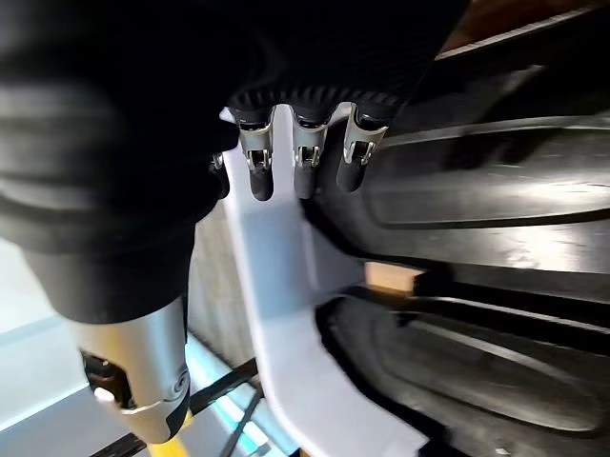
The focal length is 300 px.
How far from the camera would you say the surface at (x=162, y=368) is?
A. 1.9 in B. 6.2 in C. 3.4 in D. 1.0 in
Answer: C. 3.4 in
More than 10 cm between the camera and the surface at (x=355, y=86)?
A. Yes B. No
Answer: B. No
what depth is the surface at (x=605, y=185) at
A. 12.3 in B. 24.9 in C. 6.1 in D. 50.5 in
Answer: C. 6.1 in
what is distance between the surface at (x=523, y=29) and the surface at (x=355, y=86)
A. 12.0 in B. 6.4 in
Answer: B. 6.4 in
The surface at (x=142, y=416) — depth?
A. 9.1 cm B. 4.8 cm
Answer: A. 9.1 cm
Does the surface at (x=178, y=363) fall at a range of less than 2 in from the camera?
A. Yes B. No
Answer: B. No
